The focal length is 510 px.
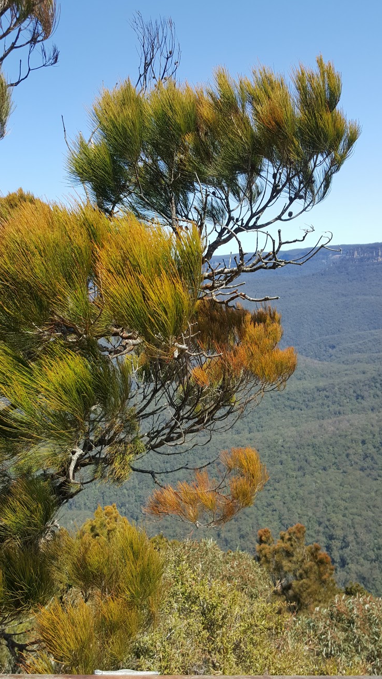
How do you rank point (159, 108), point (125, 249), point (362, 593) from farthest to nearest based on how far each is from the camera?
point (362, 593)
point (159, 108)
point (125, 249)

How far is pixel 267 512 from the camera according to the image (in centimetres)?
4165

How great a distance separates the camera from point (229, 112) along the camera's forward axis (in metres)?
2.19

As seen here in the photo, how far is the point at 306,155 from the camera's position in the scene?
2.22 m

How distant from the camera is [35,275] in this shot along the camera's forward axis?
1295 mm

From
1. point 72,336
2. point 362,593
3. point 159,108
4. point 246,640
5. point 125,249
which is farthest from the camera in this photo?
point 362,593

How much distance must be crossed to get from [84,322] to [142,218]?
99cm

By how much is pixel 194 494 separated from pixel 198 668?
3.81ft

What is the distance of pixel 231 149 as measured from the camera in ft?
7.28

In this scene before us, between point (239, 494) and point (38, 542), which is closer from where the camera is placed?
point (38, 542)

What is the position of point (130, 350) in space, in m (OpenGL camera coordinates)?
(-0.20, -0.04, -1.68)

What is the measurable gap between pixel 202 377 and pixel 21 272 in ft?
3.07

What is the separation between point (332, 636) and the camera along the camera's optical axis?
159 inches

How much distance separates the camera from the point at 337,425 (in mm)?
65779

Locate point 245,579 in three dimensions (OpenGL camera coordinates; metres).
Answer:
(0.46, -2.01, -4.27)

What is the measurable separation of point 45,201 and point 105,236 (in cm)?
25

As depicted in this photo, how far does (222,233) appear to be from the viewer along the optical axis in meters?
2.45

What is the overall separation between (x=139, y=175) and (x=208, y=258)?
0.58 metres

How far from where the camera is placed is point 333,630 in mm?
4102

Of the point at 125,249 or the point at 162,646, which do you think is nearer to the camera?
the point at 125,249

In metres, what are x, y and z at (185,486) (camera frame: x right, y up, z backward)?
(-0.03, -0.71, -2.47)

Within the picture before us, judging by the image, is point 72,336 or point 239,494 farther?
point 239,494

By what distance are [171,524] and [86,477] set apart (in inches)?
1229
